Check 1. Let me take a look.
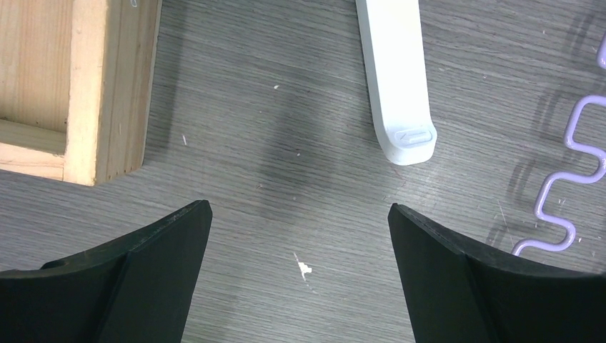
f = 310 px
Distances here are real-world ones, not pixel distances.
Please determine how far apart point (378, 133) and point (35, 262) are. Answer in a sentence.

I get 258 mm.

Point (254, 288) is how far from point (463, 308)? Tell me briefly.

About 172 mm apart.

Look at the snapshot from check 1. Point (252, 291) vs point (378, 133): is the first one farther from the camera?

yep

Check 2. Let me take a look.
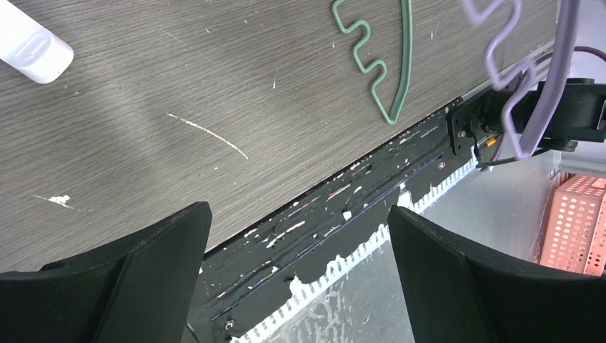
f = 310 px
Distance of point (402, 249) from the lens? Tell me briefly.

Roughly 127 mm.

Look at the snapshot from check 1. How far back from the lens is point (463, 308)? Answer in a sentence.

It's about 80 mm away.

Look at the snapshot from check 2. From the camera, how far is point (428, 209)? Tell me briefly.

Close to 459 mm.

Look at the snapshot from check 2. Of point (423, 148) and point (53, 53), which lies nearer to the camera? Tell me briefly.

Closer: point (53, 53)

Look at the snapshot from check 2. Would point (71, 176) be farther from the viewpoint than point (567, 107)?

nope

